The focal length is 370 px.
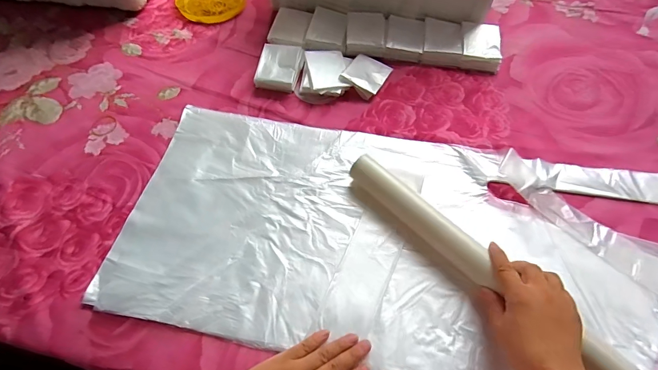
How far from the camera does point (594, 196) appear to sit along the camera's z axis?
48.2 cm

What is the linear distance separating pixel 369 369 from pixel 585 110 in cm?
49.2

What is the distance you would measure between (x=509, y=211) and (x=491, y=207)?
21 millimetres

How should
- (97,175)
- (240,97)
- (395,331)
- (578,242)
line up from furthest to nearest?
(240,97), (97,175), (578,242), (395,331)

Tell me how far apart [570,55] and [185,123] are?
2.089ft

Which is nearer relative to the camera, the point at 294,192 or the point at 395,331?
the point at 395,331

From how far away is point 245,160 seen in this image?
530mm

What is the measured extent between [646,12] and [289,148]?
2.260 feet

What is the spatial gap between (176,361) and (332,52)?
0.497 meters

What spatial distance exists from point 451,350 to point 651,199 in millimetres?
335

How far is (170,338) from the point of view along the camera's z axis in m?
0.416

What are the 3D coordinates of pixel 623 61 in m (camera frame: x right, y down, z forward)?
(0.480, -0.201, 0.604)

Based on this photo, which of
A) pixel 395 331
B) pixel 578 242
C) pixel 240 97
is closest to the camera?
pixel 395 331

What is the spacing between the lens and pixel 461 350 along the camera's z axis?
39.6 centimetres

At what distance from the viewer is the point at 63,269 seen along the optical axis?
1.505 ft

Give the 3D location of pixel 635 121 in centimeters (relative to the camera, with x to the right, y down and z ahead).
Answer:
(44.8, -9.2, 54.1)

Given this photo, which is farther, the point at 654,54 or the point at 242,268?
the point at 654,54

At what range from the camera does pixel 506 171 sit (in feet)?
1.599

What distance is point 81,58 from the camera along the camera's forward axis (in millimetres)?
649

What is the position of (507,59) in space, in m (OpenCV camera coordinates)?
(0.298, -0.209, 0.620)

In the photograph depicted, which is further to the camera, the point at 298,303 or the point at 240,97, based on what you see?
the point at 240,97

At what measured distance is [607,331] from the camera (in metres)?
0.397

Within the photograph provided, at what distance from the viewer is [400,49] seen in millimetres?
619
